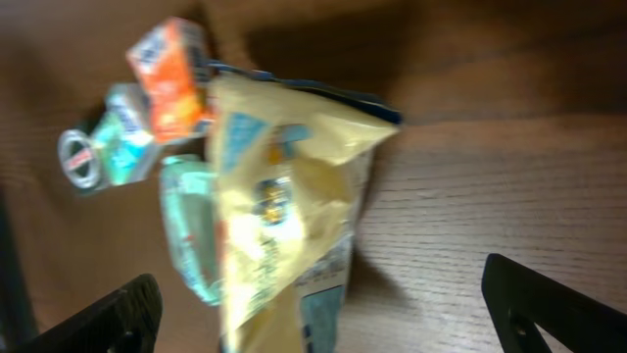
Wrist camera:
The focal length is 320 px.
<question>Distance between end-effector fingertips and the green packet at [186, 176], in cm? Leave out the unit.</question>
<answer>14.1</answer>
